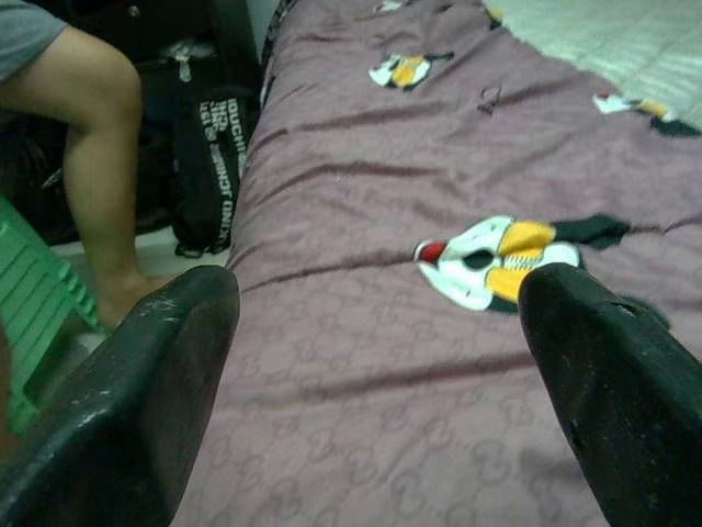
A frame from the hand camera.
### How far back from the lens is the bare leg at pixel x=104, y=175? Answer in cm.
The camera is 73.1 cm from the bare leg at pixel x=104, y=175.

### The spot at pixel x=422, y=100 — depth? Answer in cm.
Approximately 52.2 cm.

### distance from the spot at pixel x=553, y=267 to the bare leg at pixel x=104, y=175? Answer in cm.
Best guess: 79.6 cm.

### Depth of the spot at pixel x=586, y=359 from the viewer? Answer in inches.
2.9 in.

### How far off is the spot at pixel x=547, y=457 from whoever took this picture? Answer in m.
0.172 m.

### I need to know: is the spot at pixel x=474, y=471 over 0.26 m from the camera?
No

